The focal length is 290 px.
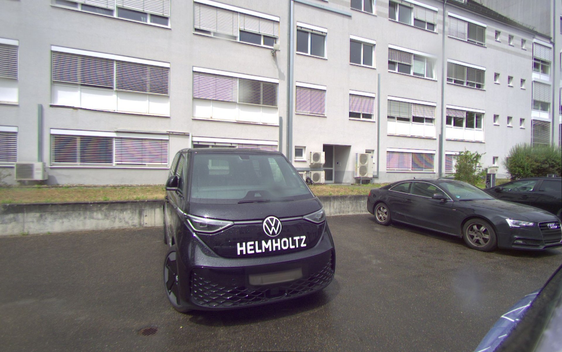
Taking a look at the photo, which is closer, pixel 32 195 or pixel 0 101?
pixel 32 195

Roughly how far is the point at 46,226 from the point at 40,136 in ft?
20.1

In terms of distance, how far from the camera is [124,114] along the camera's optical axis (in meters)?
12.1

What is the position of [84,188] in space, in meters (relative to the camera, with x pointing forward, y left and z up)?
(10.75, 7.14, -0.55)

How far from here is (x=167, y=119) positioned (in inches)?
503

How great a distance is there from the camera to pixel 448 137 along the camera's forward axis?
19911 millimetres

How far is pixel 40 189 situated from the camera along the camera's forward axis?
31.9 feet

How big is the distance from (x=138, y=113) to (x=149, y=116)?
0.42 m

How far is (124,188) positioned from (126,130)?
100 inches

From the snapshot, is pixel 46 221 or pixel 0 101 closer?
pixel 46 221

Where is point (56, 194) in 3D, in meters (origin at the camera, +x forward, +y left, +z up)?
(8.66, 6.56, -0.62)

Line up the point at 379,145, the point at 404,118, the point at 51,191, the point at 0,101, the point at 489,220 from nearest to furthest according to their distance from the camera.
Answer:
the point at 489,220 → the point at 51,191 → the point at 0,101 → the point at 379,145 → the point at 404,118

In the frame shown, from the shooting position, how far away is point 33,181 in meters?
10.9

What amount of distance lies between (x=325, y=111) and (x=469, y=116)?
14557 mm

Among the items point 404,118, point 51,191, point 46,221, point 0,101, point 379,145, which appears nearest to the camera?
point 46,221

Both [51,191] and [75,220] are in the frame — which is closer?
[75,220]

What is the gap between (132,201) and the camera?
7.35 meters

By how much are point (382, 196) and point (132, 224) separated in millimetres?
6857

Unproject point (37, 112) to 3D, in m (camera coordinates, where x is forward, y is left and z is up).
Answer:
(10.98, 9.08, 2.19)

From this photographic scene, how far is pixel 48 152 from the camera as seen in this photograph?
439 inches

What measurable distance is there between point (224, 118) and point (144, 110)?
11.4ft

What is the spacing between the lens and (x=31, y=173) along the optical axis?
34.5 feet

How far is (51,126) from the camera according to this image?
1115cm
